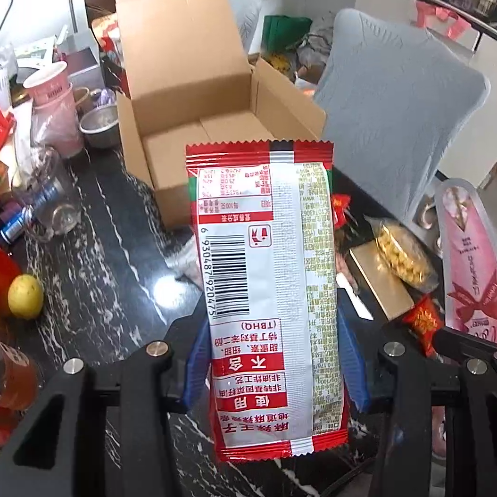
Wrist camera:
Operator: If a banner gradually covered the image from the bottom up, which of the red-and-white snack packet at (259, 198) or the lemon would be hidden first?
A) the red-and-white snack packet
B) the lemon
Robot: B) the lemon
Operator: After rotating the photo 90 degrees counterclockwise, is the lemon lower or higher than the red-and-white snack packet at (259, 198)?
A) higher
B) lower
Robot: B) lower
